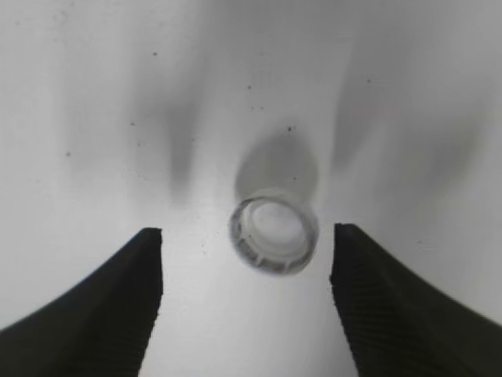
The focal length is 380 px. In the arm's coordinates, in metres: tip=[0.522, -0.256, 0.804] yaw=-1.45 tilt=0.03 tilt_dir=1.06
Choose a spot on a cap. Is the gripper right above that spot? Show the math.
Cap: pixel (274, 232)
Going straight down, the gripper lands at: (249, 219)
Offset right in the image ≈ 0.008 m
Offset up in the image ≈ -0.005 m
Image right, in the arm's axes = (cos(yaw), sin(yaw)) = (cos(-1.45), sin(-1.45)) = (0.121, -0.993)
Image up, in the arm's axes = (-sin(yaw), cos(yaw)) = (0.993, 0.121)
Move = offset right × image right + offset up × image up = 0.008 × (0.121, -0.993) + (-0.005) × (0.993, 0.121) = (-0.004, -0.009) m
Target = tip + move = (0.522, -0.256) + (-0.004, -0.009) = (0.518, -0.265) m
Distance to move = √((-0.004)² + (-0.009)²) = 0.010 m
Lined up (within 0.02 m)? 0.010 < 0.02, so yes
